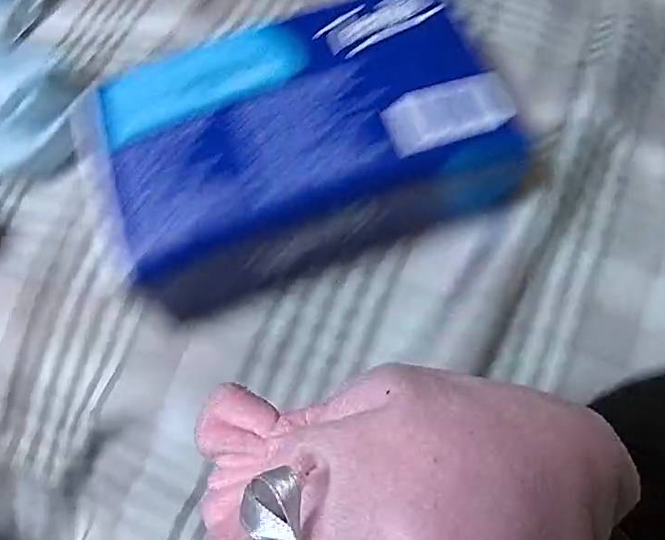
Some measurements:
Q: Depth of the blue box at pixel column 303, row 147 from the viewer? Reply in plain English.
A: 23.5 centimetres or so.
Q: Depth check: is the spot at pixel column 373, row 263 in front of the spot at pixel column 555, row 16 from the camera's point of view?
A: yes
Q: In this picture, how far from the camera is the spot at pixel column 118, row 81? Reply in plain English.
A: 25.6 centimetres from the camera.
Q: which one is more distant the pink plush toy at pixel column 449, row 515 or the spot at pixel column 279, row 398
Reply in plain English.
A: The more distant is the spot at pixel column 279, row 398.
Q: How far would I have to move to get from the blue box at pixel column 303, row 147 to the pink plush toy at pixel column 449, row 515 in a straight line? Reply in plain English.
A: My estimate is 14.9 centimetres.
